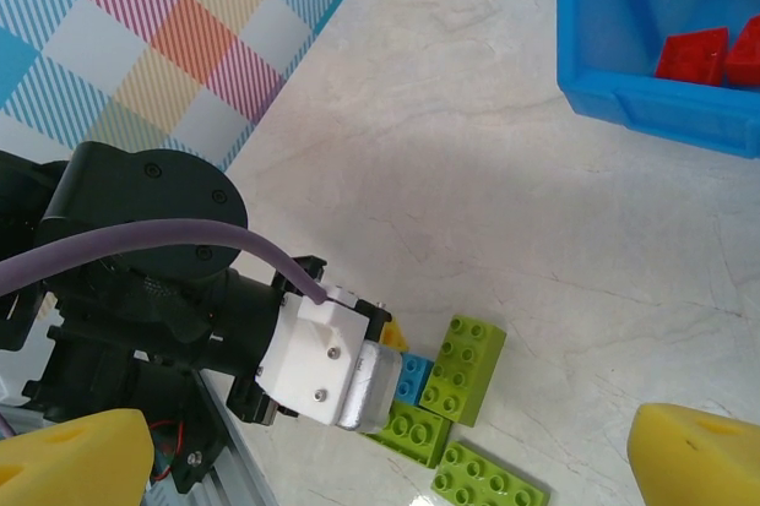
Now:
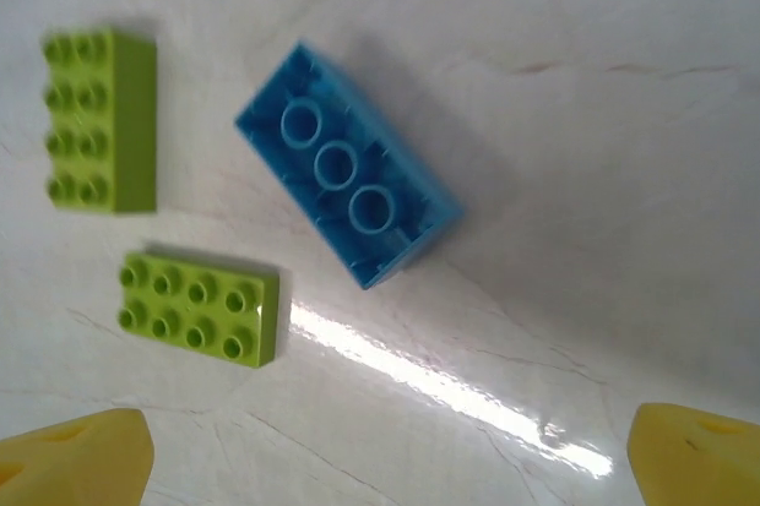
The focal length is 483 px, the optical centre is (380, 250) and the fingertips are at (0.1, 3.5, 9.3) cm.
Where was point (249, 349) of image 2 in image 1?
out of view
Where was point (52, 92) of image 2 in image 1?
[446, 344]
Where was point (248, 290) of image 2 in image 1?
[532, 495]
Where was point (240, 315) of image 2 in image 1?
out of view
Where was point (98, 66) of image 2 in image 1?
[478, 341]
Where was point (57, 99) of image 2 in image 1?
[447, 348]
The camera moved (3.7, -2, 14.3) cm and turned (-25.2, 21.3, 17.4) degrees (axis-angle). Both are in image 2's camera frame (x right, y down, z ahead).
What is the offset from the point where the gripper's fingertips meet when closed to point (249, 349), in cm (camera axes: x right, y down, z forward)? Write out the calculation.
In image 1: out of view, so can't triangulate
Depth by eye ≈ 16.3 cm
Right of the camera = (x - centre x) · depth / focal length = (249 - 380) · 16.3 / 483 = -4.4 cm
Down from the camera = (y - centre y) · depth / focal length = (349 - 250) · 16.3 / 483 = 3.3 cm
Offset = (right, down, depth) - fingertips = (-4.4, 3.3, 16.3) - (0.1, 3.5, 9.3) = (-4.5, -0.2, 7.0) cm
If I closed now, would that point be between the fingertips? no
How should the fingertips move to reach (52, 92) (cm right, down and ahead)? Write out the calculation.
In image 1: (446, 344)
Lens distortion: small
With the camera's turn undone = (446, 344) rotated by (25.2, -21.3, -17.4) degrees = (256, 132)
Shift in x = 256 - 52 = 204 px
Pixels from centre = 256 - 380 = -124 px
Depth = (focal length · move right - pixels from centre · move ahead) / shift = (483 · 3.7 - (-124) · 14.3) / 204 = (1787.1 - (-1773.2)) / 204 = 3560.3 / 204 = 17.5 cm
Right of the camera = (x - centre x) · depth / focal length = (52 - 380) · 17.5 / 483 = -11.9 cm
Down from the camera = (y - centre y) · depth / focal length = (92 - 250) · 17.5 / 483 = -5.7 cm
Offset = (right, down, depth) - fingertips = (-11.9, -5.7, 17.5) - (0.1, 3.5, 9.3) = (-12.0, -9.2, 8.2) cm
If I closed now, would that point be between the fingertips? no
